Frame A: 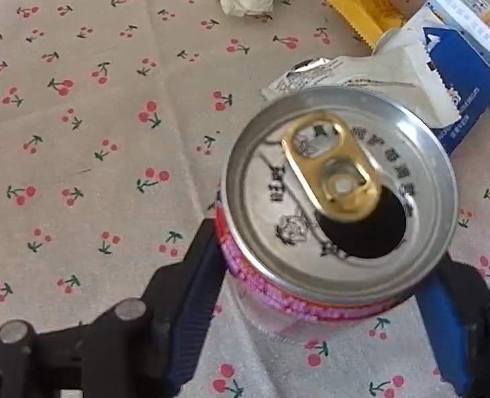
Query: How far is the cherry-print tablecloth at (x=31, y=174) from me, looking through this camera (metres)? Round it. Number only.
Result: 0.21
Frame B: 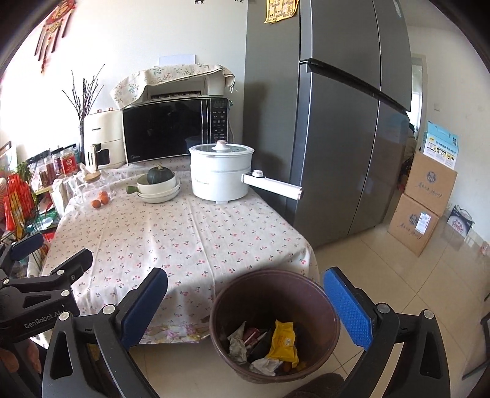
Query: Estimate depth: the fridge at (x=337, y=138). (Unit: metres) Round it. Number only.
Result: 0.59
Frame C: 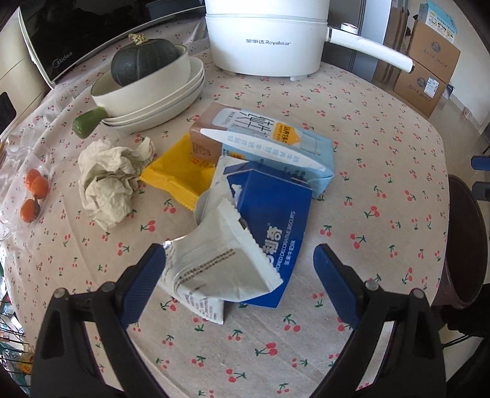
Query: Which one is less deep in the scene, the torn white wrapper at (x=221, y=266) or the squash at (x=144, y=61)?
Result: torn white wrapper
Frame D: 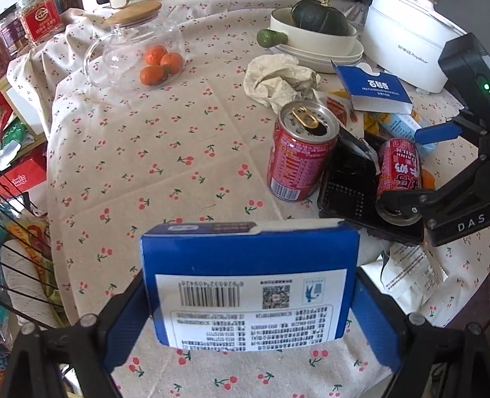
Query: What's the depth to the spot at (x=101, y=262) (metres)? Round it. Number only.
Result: 0.20
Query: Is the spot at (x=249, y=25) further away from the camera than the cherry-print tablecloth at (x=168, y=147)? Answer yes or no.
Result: Yes.
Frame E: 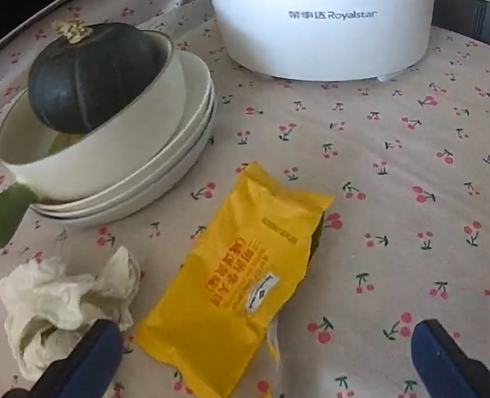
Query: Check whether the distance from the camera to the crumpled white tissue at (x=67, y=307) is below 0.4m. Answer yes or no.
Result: Yes.
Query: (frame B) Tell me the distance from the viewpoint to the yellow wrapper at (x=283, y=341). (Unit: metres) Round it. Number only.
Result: 0.43
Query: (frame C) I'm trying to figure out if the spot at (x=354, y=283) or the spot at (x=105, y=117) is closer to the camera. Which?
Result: spot at (x=354, y=283)
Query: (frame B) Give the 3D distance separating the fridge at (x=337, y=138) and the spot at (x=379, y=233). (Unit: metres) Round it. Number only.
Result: 0.83
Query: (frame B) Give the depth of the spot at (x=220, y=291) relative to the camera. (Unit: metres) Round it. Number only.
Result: 0.39
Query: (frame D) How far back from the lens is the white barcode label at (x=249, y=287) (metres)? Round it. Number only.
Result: 0.09
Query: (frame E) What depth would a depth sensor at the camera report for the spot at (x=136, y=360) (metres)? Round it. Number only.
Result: 0.18
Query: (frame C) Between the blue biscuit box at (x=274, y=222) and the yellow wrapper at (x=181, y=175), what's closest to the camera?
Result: blue biscuit box
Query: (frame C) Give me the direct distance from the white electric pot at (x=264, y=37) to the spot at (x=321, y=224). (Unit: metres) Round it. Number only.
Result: 0.26
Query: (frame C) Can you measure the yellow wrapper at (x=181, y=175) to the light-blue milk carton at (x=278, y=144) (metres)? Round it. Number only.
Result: 0.08
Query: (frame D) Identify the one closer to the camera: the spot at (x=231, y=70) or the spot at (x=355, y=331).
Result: spot at (x=355, y=331)
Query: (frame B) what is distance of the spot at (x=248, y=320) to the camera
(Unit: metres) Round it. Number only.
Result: 0.49
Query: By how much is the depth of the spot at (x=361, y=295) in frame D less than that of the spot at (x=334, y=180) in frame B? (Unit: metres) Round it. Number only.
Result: 0.60
